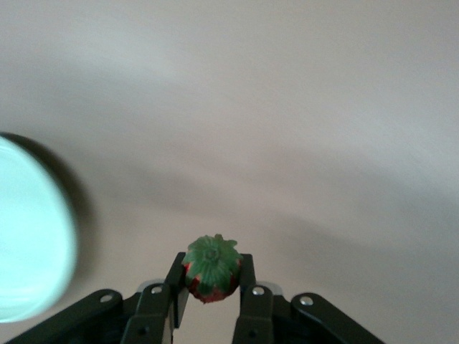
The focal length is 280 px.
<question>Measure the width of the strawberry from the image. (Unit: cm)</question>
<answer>2.7</answer>
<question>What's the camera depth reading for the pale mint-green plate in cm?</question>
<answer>28.0</answer>
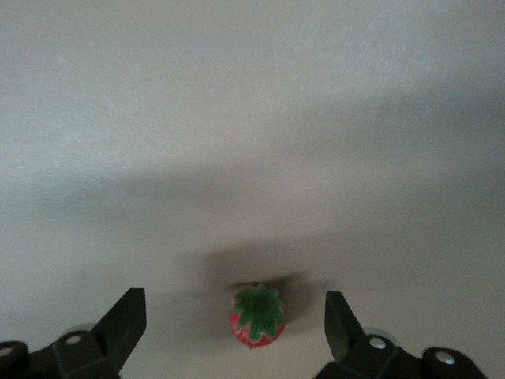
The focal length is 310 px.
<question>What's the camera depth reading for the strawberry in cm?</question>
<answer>15.8</answer>
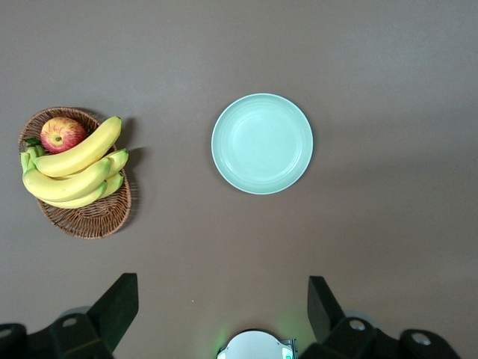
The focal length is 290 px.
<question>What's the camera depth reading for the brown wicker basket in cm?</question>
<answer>63.8</answer>
